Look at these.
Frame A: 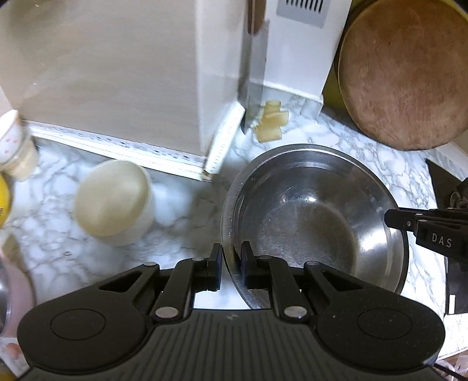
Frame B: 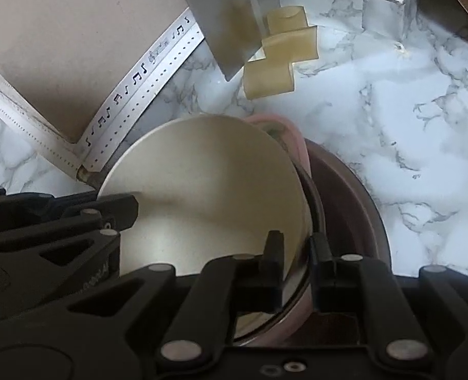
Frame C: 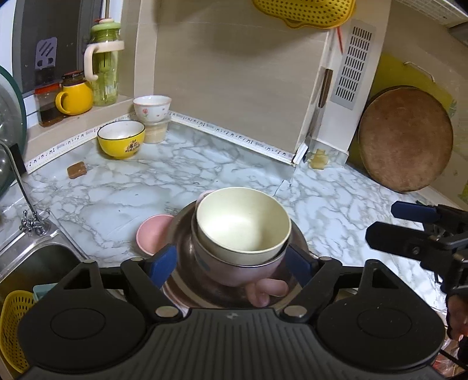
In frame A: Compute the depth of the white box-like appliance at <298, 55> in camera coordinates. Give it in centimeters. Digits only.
31.8
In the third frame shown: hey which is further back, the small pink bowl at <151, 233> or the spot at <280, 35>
spot at <280, 35>
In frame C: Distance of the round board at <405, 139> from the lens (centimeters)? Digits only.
52.3
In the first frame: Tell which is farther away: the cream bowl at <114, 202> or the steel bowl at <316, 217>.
cream bowl
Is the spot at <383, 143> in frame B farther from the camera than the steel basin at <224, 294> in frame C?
yes
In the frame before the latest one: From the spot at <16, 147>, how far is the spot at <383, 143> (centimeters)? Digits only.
39.5
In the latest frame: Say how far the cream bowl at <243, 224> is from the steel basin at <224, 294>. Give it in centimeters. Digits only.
10.5
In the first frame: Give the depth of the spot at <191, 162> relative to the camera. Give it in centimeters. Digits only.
26.4
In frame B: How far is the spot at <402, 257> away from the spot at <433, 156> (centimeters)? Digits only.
8.1
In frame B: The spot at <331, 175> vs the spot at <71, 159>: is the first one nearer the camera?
yes
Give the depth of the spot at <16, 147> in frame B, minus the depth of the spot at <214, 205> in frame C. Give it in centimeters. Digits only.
11.6
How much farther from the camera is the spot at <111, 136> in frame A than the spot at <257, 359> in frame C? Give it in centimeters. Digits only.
22.6
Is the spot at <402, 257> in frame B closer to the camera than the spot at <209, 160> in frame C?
yes
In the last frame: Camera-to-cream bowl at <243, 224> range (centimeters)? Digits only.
30.5
